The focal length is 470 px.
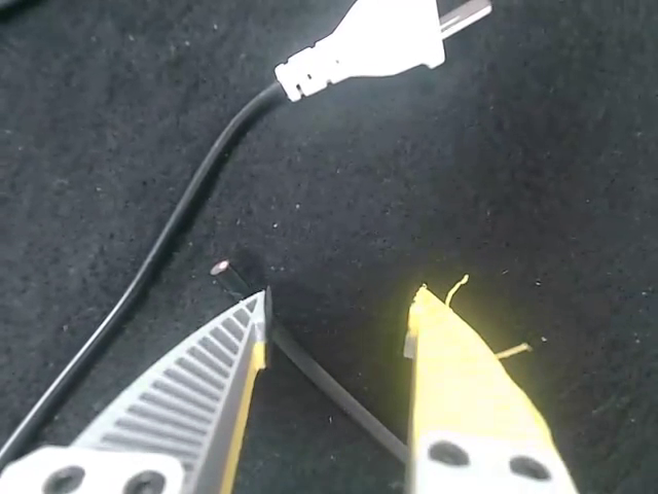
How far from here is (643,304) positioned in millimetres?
139

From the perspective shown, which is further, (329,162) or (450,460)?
(329,162)

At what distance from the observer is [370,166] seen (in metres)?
0.12

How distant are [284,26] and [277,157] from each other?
3.1 centimetres

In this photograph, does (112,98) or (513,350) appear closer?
(112,98)

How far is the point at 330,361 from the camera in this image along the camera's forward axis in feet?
0.42

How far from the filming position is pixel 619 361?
0.462 ft

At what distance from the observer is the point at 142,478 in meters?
0.07

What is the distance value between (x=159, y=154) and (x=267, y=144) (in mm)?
26

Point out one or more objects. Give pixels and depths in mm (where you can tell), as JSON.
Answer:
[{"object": "loose white plug", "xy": [370, 42], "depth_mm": 107}, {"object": "thin black cord", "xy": [309, 364]}]

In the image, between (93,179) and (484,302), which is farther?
(484,302)

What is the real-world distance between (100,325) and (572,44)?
14.3 cm

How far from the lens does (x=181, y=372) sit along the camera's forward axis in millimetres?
89

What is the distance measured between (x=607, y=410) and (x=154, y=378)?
0.13 metres

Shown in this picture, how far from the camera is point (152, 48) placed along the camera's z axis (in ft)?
0.36

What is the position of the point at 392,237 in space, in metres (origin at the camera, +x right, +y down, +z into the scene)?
(0.020, -0.001, 0.125)

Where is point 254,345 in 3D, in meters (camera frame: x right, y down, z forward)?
(-0.013, 0.022, 0.100)

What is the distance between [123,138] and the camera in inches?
4.39
